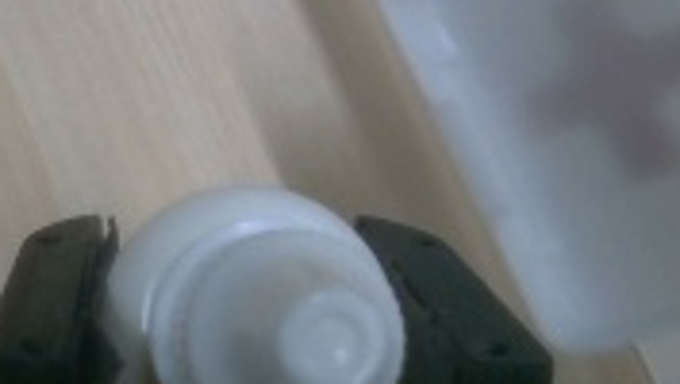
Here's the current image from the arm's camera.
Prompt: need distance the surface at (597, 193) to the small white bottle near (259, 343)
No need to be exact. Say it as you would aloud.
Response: Seventy-nine millimetres

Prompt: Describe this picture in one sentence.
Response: A white bottle sits between two dark gripper jaws over a light wooden surface, with a translucent box marked with a faint reddish cross to the right.

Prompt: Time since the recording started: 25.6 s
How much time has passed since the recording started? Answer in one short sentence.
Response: 25.6 s have passed since the recording started.

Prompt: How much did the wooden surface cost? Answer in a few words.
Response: Can't tell from the photo.

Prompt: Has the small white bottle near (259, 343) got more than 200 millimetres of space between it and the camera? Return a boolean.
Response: False

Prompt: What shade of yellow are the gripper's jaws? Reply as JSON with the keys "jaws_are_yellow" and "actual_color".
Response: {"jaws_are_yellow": false, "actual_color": "dark grey or black"}

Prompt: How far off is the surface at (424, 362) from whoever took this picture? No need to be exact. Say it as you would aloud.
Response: Eighty-five millimetres

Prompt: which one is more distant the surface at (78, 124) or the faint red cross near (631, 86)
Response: The surface at (78, 124)

